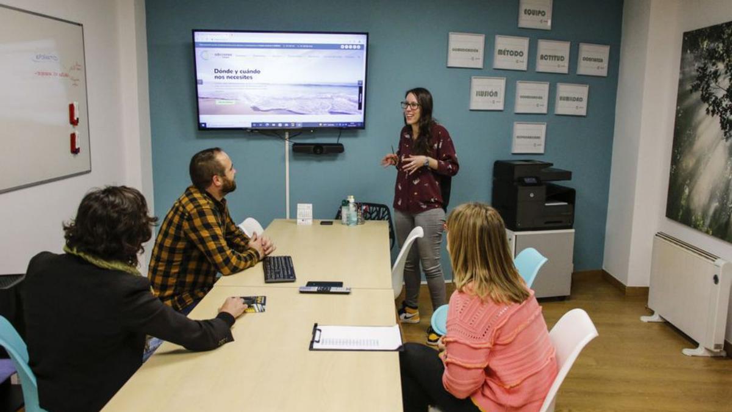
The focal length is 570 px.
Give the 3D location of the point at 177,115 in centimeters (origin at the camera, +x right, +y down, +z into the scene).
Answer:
(-148, -72, 446)

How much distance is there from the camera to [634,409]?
293 cm

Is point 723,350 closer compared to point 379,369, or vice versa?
point 379,369

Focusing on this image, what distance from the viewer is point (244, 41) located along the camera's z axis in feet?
13.9

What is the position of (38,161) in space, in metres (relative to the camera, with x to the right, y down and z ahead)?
(-1.82, -0.25, 3.13)

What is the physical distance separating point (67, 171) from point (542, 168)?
10.8 ft

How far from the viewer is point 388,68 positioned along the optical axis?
14.7 feet

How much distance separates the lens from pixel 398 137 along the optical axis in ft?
15.0

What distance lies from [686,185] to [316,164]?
2734 mm

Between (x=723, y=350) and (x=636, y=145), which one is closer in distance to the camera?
(x=723, y=350)

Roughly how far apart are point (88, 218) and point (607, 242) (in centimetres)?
438

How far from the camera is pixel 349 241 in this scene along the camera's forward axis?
340 centimetres

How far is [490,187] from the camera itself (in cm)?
471

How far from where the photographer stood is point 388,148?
4582 millimetres

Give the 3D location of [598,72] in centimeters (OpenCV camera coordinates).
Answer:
(192, -111, 468)

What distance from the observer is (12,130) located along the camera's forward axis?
2900mm

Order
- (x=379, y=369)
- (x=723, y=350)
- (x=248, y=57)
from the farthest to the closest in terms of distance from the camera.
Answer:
1. (x=248, y=57)
2. (x=723, y=350)
3. (x=379, y=369)

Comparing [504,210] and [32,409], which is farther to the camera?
[504,210]

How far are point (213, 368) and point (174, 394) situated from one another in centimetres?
17

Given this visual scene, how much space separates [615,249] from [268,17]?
135 inches

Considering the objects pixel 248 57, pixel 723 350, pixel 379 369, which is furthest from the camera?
pixel 248 57

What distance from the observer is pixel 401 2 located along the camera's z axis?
4410 millimetres

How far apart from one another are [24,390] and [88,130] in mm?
2357
